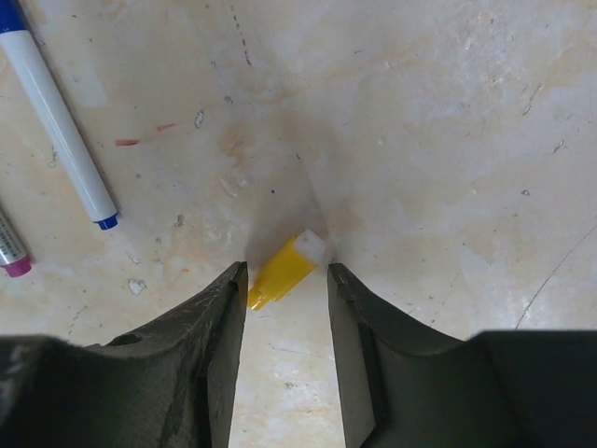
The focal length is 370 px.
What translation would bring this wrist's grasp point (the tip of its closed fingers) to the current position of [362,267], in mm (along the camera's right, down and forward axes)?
(30, -4, 0)

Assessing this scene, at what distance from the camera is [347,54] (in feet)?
0.38

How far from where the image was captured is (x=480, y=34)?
10.8 centimetres

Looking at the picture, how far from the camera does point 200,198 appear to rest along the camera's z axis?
5.62 inches

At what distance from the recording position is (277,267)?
0.14 meters

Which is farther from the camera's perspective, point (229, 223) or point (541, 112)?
point (229, 223)

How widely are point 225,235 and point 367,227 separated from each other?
57mm

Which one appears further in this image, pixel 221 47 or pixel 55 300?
pixel 55 300

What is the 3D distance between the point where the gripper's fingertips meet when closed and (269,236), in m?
0.02

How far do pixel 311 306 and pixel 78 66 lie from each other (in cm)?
12.7

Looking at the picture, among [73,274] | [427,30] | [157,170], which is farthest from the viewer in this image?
[73,274]

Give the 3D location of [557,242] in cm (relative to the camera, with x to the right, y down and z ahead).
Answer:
(9.7, 0.6, 13.5)

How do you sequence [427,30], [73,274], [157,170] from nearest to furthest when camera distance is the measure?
[427,30], [157,170], [73,274]

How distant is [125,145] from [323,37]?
0.08 m

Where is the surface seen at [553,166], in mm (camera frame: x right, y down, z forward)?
(87, -21, 123)

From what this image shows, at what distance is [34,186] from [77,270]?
4.1 cm

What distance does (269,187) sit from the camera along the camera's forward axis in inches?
5.42

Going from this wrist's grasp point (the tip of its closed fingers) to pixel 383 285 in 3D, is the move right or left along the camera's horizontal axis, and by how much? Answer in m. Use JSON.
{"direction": "right", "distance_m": 0.039}

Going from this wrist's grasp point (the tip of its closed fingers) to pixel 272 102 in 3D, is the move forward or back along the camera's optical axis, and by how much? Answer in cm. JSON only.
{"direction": "back", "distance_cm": 2.6}

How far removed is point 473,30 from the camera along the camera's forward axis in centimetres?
10.8

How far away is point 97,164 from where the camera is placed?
141mm

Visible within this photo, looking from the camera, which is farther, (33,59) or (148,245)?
(148,245)

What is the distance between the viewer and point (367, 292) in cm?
11.5

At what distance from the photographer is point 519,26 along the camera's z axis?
106 mm

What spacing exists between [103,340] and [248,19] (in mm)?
166

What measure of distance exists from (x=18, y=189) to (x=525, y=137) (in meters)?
0.19

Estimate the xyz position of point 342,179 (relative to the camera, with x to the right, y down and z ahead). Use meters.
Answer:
(0.016, -0.017, 0.133)
